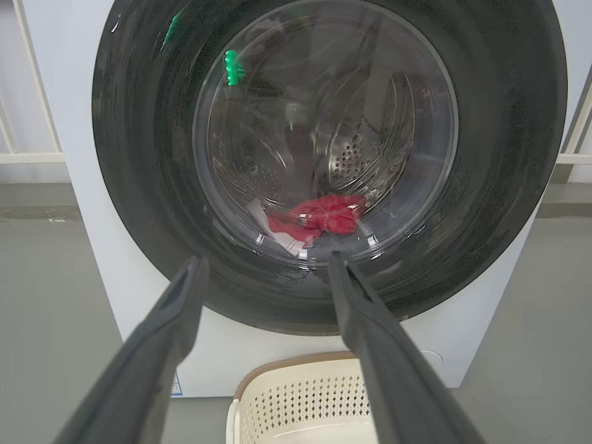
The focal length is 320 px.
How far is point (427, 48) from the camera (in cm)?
29.2
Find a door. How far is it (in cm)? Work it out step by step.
Position in the image: (506, 145)
Edge pixels: (99, 160), (555, 160)
Apparent size = 555 - 99 = 456 px
True size ≈ 45.4 cm
Depth = focal length * true size / apparent size = 320 * 45.4 / 456 = 31.9 cm
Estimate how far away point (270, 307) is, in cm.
39.7
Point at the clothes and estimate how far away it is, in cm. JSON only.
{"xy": [322, 216], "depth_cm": 45.0}
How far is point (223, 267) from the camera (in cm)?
37.7
